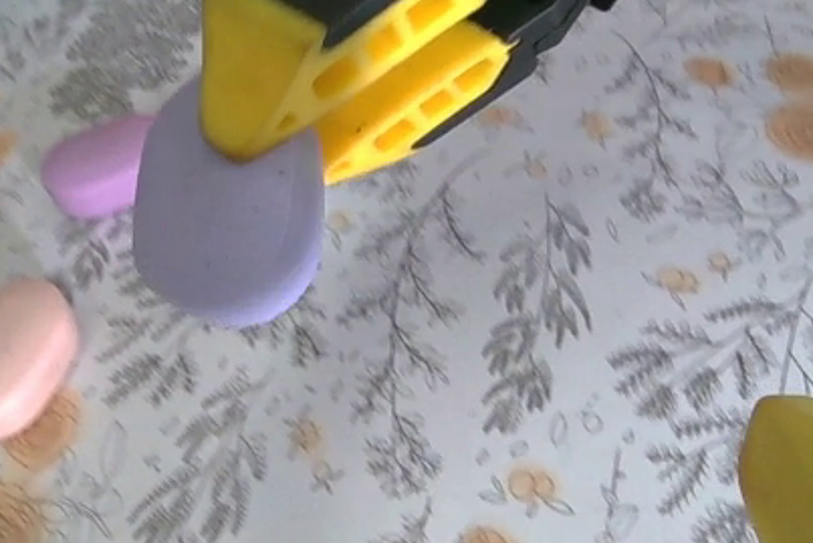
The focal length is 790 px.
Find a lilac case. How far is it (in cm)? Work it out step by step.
Pixel: (91, 168)
Opposite edges: (90, 129), (117, 210)
Span in the image = sqrt((117 - 90)^2 + (210 - 129)^2) = 85 px
Physical span ≈ 4.0 cm
Depth = focal length * physical span / span in the image = 790 * 4.0 / 85 = 37.2 cm
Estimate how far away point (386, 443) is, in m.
0.263
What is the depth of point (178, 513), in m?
0.254
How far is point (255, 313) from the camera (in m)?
0.167
